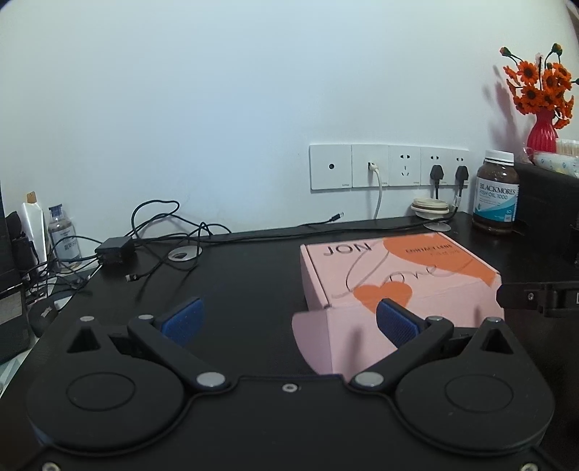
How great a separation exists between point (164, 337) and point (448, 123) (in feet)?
2.27

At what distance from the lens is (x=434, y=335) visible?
0.08 m

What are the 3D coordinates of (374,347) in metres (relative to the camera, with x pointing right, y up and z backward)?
(0.062, -0.081, -0.177)

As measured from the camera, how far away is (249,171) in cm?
51.3

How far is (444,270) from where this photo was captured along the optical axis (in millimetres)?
212

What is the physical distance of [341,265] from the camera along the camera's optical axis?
0.784 feet

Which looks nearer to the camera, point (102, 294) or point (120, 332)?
point (120, 332)

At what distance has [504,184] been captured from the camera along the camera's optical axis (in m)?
0.39

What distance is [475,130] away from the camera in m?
0.55

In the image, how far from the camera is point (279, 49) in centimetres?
44.5

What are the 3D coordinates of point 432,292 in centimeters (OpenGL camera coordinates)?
(11.1, -4.5, -18.6)

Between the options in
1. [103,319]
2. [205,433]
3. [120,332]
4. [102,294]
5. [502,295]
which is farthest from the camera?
[102,294]

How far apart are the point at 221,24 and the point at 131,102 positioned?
0.788 feet

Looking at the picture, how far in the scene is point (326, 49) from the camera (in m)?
0.46

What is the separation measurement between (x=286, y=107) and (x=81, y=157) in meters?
0.46

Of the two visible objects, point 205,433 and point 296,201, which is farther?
point 296,201

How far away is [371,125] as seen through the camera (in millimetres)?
515

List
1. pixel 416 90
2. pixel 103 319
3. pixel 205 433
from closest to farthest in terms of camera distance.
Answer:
pixel 205 433
pixel 103 319
pixel 416 90

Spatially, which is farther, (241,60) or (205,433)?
(241,60)

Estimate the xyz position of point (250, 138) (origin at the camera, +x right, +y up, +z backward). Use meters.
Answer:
(-0.074, 0.187, -0.494)

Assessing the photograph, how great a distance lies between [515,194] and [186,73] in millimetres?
688

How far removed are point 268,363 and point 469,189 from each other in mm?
652

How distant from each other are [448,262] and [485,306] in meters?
0.06
